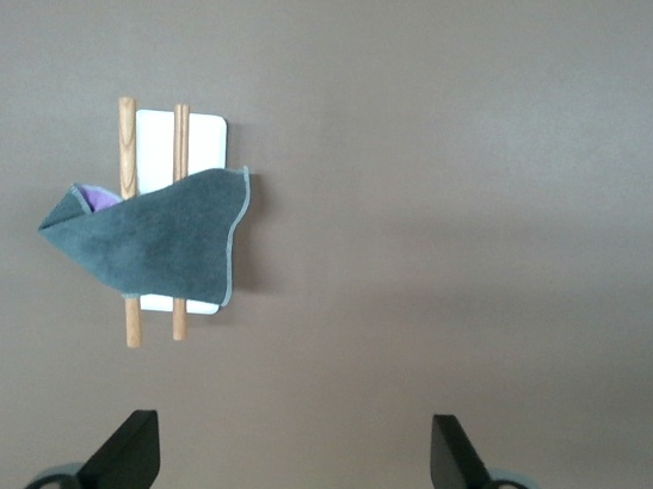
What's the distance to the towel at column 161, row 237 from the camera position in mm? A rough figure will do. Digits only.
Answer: 444
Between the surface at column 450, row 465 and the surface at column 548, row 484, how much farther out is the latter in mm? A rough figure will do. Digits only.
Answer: 520
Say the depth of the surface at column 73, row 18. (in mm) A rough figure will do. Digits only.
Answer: 525
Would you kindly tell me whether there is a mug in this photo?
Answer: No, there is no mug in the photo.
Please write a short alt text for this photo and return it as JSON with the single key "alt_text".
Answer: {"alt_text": "Dark cloth draped over two wooden rods and a white panel, with black gripper fingers at the bottom of the view"}
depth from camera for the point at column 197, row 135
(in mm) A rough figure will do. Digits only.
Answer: 545
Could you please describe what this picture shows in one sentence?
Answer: A dark blue-grey cloth is draped over two wooden rods and a white rectangular piece on a plain grey-brown surface, with two black gripper fingers visible at the bottom edge.
